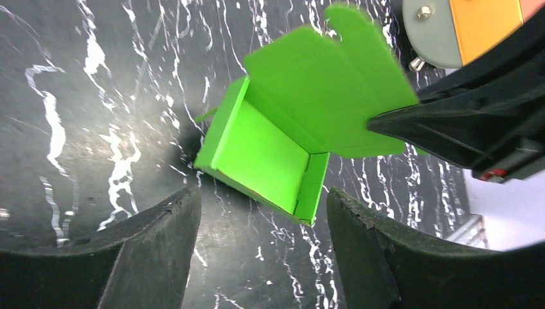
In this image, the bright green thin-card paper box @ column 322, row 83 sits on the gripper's right.
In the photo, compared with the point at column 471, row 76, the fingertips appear lower.
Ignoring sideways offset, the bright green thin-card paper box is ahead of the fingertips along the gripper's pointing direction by 0.090 m.
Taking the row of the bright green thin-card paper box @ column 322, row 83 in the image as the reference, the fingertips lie below it.
